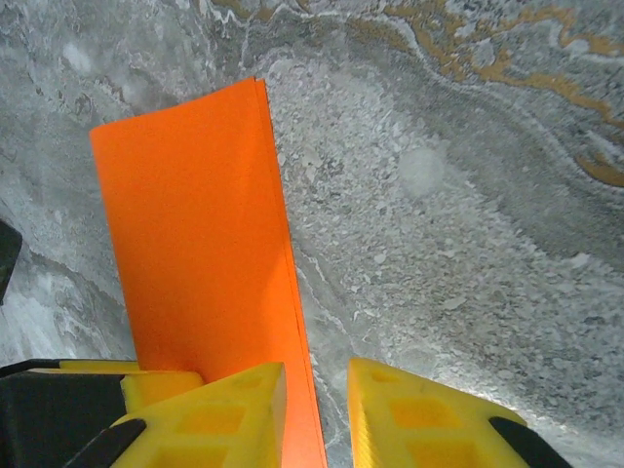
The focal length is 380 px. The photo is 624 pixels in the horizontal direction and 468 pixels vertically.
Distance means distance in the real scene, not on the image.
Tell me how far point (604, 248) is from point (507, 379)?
0.038 metres

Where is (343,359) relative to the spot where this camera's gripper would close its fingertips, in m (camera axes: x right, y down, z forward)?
(0.009, 0.005, 0.031)

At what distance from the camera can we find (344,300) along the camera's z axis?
0.119 metres

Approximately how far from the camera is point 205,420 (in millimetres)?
72

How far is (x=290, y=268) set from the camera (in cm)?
13.1

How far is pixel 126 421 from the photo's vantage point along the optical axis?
6.4cm

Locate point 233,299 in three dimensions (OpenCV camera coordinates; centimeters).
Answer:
(-3.1, 2.5, 14.8)

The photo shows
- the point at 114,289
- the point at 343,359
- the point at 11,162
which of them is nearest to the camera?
the point at 343,359

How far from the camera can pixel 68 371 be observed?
5.15 inches

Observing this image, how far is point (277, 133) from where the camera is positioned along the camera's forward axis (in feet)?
0.405

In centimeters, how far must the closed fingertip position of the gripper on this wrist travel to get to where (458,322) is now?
3.9

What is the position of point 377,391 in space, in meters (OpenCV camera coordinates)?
(0.012, 0.030, 0.073)

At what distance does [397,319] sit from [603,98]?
0.069 metres

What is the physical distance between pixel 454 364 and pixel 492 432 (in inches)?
1.69

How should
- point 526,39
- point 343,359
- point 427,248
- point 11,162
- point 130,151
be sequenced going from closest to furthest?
point 526,39 < point 427,248 < point 343,359 < point 130,151 < point 11,162

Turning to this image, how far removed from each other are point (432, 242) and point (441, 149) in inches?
0.92

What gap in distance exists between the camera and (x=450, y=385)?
102 millimetres

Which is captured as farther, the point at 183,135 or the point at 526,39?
the point at 183,135

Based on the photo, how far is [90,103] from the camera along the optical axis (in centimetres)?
20.1

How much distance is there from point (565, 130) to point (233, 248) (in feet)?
0.356

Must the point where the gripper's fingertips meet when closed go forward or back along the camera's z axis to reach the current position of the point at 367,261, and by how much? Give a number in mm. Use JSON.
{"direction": "forward", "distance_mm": 18}

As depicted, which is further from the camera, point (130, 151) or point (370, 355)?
point (130, 151)

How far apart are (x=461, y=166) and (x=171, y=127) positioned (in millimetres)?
115

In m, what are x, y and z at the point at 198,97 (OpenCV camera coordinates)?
(-0.044, -0.052, 0.145)

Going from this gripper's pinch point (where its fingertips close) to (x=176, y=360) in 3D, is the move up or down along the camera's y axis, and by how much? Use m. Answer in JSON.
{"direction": "down", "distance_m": 0.022}

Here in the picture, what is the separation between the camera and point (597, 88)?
7.2 centimetres

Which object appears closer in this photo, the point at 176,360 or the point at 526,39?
the point at 526,39
